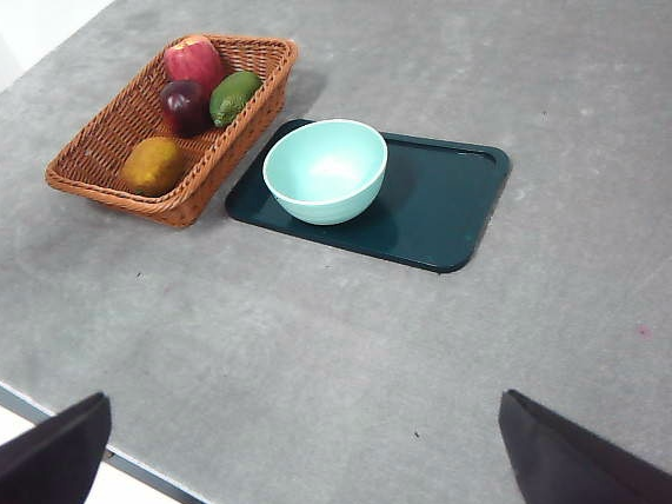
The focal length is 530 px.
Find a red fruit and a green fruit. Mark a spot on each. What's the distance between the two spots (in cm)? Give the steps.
Red fruit: pixel (192, 59), depth ~ 64.9 cm
Green fruit: pixel (231, 94), depth ~ 61.1 cm
Offset in the image plane ~ 7.7 cm
Depth offset = 64.9 - 61.1 = 3.8 cm
Total distance = sqrt(offset in the image plane**2 + depth offset**2) = sqrt(7.7**2 + 3.8**2) = 8.6 cm
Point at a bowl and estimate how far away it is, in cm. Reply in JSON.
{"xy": [325, 170], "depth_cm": 55.4}
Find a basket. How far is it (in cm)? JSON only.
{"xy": [85, 170], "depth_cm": 61.8}
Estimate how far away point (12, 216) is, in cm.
65.2
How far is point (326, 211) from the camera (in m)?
0.481
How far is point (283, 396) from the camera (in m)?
0.432
